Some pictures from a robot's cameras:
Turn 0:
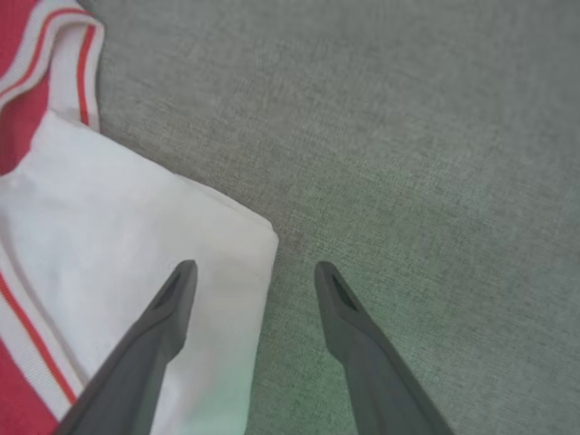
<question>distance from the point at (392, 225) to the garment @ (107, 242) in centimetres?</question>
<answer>11.3</answer>
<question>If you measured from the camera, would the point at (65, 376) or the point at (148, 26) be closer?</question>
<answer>point at (65, 376)</answer>
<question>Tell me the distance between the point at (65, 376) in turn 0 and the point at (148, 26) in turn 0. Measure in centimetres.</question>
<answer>14.7</answer>
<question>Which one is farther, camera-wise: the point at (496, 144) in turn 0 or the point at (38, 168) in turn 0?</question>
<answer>point at (496, 144) in turn 0</answer>
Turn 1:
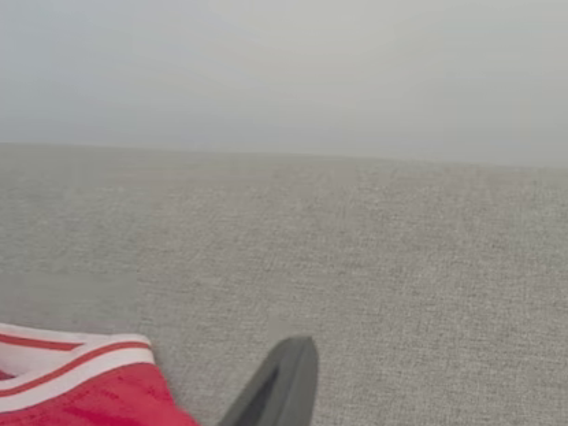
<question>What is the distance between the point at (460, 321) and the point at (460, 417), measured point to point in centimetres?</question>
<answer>5.2</answer>
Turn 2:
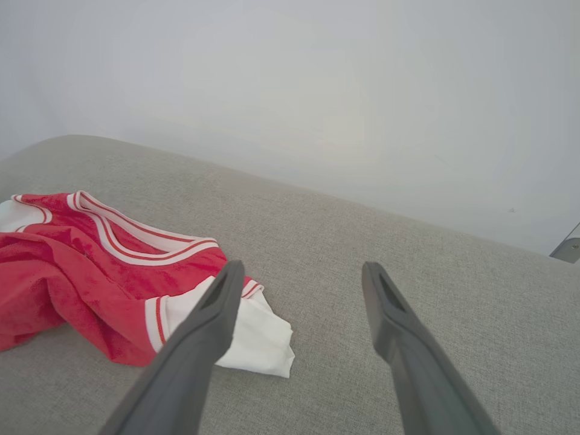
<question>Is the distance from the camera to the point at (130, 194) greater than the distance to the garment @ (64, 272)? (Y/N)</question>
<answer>Y</answer>
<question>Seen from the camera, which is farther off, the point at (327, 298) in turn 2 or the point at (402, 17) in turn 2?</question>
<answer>point at (402, 17) in turn 2</answer>
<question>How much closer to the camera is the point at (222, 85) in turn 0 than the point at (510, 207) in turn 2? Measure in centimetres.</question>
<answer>35.8</answer>
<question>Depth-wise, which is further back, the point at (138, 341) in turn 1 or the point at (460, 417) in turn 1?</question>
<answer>point at (138, 341) in turn 1</answer>
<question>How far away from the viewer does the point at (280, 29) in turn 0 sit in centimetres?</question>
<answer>13.0</answer>
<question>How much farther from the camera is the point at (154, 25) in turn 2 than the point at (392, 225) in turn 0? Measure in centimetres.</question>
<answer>39.9</answer>
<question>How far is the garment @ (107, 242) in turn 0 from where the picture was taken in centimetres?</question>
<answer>10.9</answer>
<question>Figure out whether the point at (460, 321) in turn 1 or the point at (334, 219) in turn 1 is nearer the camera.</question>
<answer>point at (460, 321) in turn 1</answer>
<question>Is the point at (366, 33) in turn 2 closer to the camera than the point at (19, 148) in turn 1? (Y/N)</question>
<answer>Y</answer>
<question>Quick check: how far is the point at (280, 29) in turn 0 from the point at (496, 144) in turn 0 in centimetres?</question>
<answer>10.4</answer>
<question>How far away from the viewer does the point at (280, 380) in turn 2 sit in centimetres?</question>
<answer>24.7</answer>
